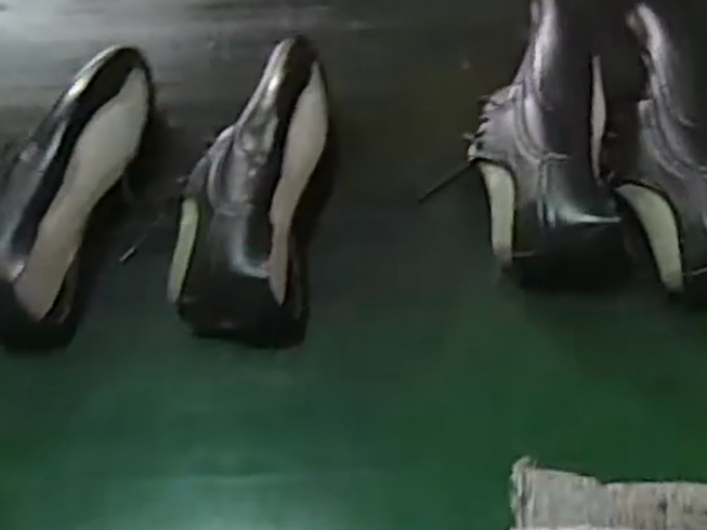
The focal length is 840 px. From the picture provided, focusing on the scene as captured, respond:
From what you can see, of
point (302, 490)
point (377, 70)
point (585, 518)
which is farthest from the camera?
point (377, 70)

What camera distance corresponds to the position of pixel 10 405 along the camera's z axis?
65.2cm

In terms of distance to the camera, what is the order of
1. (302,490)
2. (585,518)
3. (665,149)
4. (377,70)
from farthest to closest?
(377,70), (665,149), (302,490), (585,518)

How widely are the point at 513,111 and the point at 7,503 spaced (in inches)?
19.20

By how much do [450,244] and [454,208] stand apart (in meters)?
0.036

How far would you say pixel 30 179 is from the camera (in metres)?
0.644

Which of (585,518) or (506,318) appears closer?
(585,518)

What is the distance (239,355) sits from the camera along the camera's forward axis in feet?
2.164

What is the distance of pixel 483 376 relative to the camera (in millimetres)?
643

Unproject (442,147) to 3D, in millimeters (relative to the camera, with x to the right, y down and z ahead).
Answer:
(80, -106, 762)

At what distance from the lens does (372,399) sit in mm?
641

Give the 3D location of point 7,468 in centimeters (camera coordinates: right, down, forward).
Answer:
(-25.5, 15.0, 62.1)

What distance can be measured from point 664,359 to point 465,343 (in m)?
0.147

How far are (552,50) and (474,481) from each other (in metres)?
0.348

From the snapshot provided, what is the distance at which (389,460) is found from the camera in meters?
0.610

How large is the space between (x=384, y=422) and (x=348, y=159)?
0.255 metres

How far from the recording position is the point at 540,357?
644 millimetres

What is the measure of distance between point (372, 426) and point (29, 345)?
0.275m

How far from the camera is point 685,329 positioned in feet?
2.020

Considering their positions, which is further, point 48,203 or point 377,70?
point 377,70

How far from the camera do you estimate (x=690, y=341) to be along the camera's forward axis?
24.12 inches

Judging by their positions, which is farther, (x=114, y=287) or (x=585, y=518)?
(x=114, y=287)

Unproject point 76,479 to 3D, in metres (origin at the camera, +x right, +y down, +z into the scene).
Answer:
(-0.199, 0.154, 0.605)
